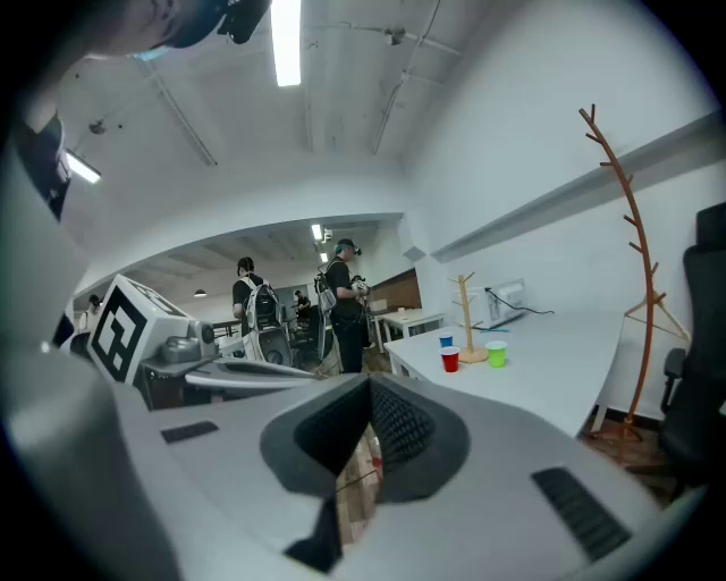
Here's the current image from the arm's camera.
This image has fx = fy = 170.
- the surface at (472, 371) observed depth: 493 mm
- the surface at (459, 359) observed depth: 590 mm
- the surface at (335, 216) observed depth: 2001 mm
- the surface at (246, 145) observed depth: 1759 mm
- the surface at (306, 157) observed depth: 1968 mm
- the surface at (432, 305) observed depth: 2128 mm
